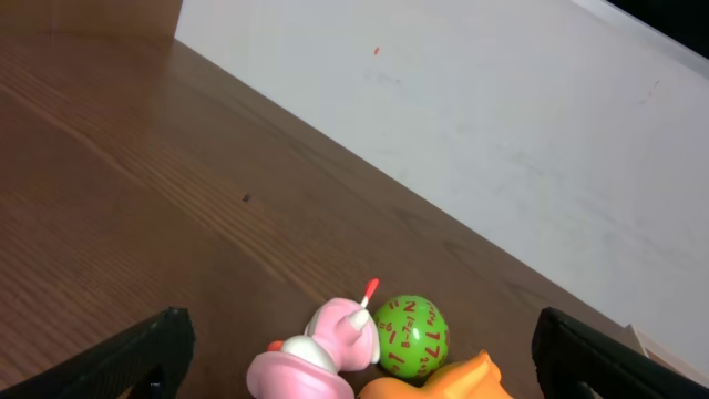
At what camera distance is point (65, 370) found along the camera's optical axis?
6.4 centimetres

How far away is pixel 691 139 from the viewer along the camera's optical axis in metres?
0.494

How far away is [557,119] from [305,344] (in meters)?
0.500

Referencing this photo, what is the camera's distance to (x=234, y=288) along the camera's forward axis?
0.299 m

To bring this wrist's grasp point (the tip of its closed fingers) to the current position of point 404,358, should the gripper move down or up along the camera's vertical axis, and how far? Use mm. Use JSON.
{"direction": "down", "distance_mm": 86}

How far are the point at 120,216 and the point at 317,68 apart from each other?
42.0 centimetres

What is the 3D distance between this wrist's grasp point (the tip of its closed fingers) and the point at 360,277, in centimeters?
29.7

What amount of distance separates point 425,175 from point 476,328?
0.289 meters

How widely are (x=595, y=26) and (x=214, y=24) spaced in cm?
61.1

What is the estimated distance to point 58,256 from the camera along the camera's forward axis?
0.814 ft

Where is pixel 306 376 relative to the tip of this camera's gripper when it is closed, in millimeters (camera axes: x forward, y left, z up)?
(117, 29, -70)

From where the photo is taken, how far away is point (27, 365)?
0.631ft

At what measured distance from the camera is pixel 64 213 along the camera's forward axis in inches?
10.97

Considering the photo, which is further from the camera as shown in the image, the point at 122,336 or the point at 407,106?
the point at 407,106

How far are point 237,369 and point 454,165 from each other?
1.545 ft

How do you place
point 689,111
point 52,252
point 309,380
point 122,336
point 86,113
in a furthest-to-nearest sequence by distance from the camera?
point 689,111
point 86,113
point 52,252
point 309,380
point 122,336

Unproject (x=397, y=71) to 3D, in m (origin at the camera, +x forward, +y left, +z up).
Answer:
(0.582, -0.065, 0.209)

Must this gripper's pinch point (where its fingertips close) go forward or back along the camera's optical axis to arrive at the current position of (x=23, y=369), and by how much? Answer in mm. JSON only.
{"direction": "forward", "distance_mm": 95}

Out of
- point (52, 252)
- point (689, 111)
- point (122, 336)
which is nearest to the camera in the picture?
point (122, 336)

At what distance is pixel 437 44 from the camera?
550mm

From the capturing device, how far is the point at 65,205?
28.5cm

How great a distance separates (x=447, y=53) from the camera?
0.550 meters

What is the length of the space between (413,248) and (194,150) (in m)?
0.305

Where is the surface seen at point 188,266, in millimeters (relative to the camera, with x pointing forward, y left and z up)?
(295, 138, -54)

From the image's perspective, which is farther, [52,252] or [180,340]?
[52,252]

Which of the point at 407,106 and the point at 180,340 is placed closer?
the point at 180,340

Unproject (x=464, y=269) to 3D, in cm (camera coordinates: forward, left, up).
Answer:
(51.0, -15.3, -9.8)
